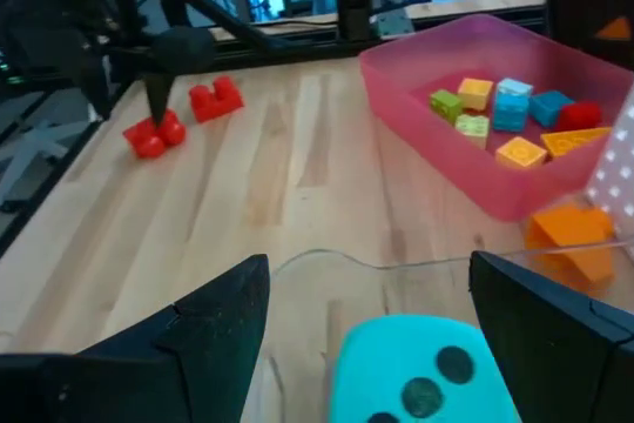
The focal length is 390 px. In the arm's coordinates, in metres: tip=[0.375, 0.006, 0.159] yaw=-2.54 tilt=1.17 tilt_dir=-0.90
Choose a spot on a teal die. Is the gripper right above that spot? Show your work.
Teal die: at (420, 367)
Where the gripper would land: (396, 392)
Offset right in the image ≈ 0.012 m
Offset up in the image ≈ 0.010 m
Image right, in the arm's axes = (cos(yaw), sin(yaw)) = (cos(-2.54), sin(-2.54)) = (-0.824, -0.566)
Image up, in the arm's axes = (-sin(yaw), cos(yaw)) = (0.566, -0.824)
Move = offset right · image right + offset up · image up = 0.012 · (-0.824, -0.566) + 0.010 · (0.566, -0.824) = (-0.004, -0.015) m
Goal = tip + move = (0.375, 0.006) + (-0.004, -0.015) = (0.371, -0.009) m
Distance to move = √((-0.004)² + (-0.015)²) = 0.016 m
Lined up (within 0.02 m)? 0.016 < 0.02, so yes
